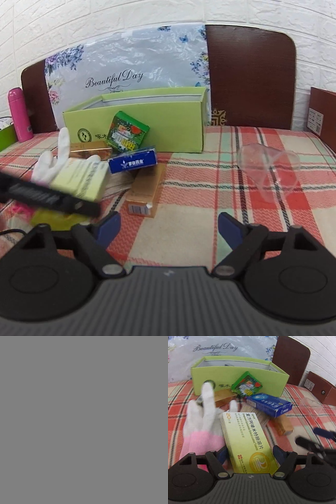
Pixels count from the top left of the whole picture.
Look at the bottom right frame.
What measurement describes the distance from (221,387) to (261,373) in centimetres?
11.4

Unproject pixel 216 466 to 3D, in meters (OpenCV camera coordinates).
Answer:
(-0.028, 0.037, 0.067)

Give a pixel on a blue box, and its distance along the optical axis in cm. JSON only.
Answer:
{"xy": [269, 403], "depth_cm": 19.6}

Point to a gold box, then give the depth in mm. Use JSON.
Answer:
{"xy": [224, 396], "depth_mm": 215}

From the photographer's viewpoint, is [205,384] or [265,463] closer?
[265,463]

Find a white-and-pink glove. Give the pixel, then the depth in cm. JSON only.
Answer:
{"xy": [203, 418], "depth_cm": 15.7}

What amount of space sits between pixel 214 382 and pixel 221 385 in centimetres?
2.1

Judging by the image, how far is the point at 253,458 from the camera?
12.1 centimetres

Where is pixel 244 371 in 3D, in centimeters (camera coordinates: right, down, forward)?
(-1.9, -12.3, 21.9)

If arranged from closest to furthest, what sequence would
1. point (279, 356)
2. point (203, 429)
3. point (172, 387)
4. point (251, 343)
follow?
1. point (203, 429)
2. point (172, 387)
3. point (251, 343)
4. point (279, 356)

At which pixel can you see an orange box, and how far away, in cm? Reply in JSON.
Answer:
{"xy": [283, 426], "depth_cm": 19.4}

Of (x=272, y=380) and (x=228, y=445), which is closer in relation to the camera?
(x=228, y=445)

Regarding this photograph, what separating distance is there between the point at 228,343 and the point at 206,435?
0.332m

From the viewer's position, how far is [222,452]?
4.39 inches

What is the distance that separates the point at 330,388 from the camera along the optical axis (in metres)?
0.331

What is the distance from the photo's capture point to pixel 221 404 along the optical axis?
214 millimetres

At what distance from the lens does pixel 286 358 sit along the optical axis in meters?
0.355

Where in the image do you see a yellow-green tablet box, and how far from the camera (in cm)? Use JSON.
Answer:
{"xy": [247, 439], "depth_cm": 13.9}

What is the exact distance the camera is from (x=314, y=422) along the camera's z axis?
279 millimetres

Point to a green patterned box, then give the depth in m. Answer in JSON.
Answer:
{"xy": [248, 385], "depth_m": 0.233}

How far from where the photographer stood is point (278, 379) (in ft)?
0.842

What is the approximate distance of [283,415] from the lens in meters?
0.216

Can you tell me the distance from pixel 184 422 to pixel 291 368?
19.23 inches
